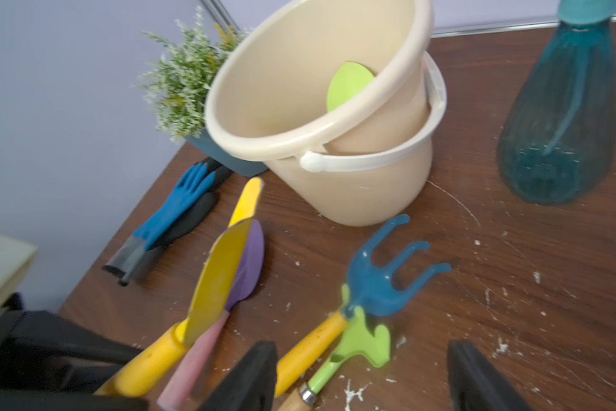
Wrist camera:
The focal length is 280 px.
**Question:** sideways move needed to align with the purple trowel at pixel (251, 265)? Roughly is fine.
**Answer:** Compared with the fingertips, the purple trowel at pixel (251, 265) sits off to the side by 14 centimeters left.

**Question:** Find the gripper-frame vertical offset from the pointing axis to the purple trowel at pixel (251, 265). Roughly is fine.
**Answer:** For the arm to point straight at the purple trowel at pixel (251, 265), its up/down shift in the gripper's own frame is 16 centimeters down.

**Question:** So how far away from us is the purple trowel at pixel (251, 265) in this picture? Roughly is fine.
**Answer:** By my estimate, the purple trowel at pixel (251, 265) is 39 centimeters from the camera.

